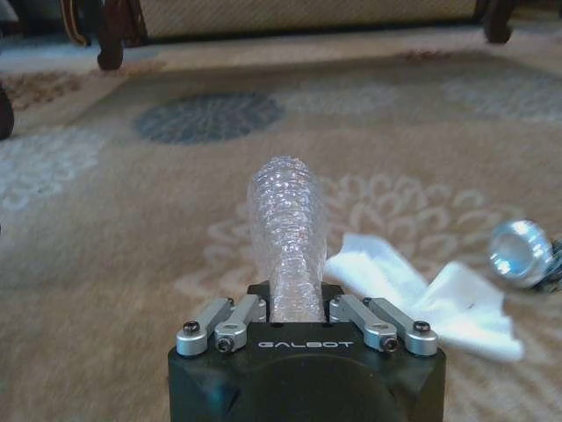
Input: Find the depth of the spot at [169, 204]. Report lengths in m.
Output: 0.522 metres
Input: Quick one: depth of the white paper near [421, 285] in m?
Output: 0.342 metres
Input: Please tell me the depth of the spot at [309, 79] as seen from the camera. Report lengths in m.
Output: 1.061 metres
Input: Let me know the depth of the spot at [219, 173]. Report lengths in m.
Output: 0.594 metres
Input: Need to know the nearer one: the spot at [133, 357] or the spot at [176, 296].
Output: The spot at [133, 357]
